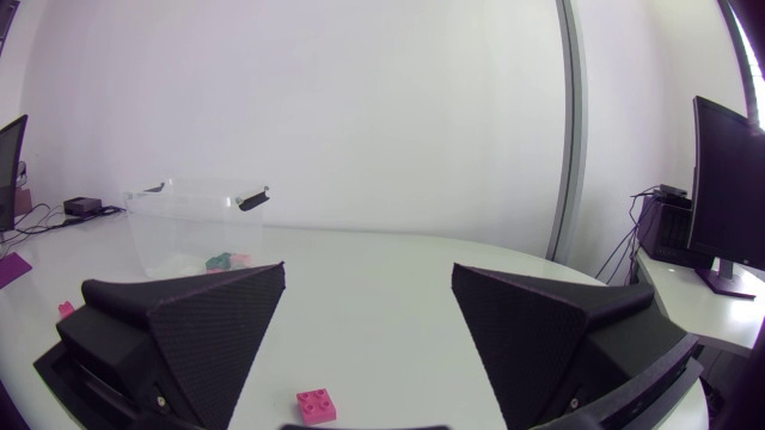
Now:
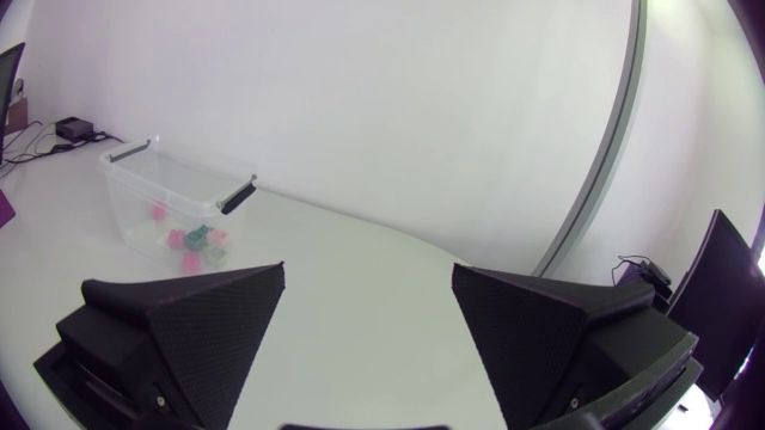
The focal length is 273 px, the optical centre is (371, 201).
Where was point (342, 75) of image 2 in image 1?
[324, 104]
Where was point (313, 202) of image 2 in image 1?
[326, 227]
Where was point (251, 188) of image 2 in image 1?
[265, 196]
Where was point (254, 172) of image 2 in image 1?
[265, 185]
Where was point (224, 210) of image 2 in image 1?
[242, 207]
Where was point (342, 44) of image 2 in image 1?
[318, 78]
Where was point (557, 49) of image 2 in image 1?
[501, 29]
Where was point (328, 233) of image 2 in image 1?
[345, 245]
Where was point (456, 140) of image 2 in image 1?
[439, 134]
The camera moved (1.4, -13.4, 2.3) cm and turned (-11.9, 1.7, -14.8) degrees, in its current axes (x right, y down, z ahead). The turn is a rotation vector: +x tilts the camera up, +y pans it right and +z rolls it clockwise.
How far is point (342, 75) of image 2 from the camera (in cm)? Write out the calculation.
Same point in image 1: (324, 104)
Lens distortion: too large to triangulate
Depth by eye ≈ 64.6 cm
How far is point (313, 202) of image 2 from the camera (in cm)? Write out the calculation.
Same point in image 1: (326, 227)
Lens distortion: small
With the camera's turn undone = (326, 227) rotated by (11.9, -1.7, 14.8) degrees = (320, 157)
Parallax in y = 157 - 202 = -45 px
Pixels from centre = 157 - 201 = -44 px
Depth = (focal length · move down - pixels from centre · move ahead) / parallax = (273 · (-13.4) - (-44) · 2.3) / (-45) = (-3658.2 - (-101.2)) / (-45) = -3557 / (-45) = 79.0 cm
